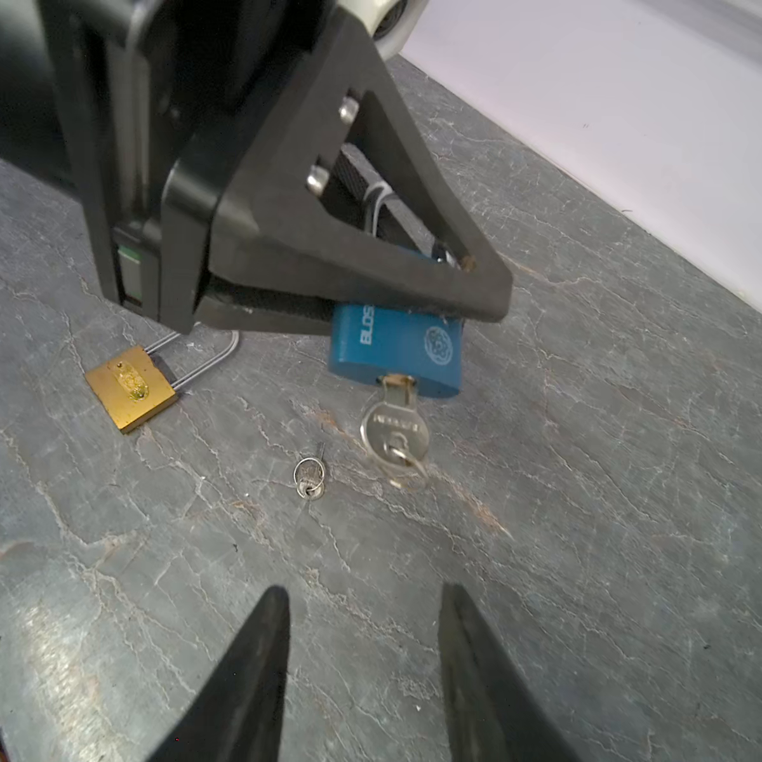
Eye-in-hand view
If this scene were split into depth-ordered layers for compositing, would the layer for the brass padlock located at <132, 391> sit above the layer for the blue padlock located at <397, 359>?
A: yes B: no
B: no
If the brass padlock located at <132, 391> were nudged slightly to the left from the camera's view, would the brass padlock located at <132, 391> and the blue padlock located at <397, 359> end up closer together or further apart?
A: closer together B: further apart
B: further apart
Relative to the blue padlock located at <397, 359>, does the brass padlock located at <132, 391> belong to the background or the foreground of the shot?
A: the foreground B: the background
B: the background
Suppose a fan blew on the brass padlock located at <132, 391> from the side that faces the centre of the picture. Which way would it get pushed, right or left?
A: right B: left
B: left
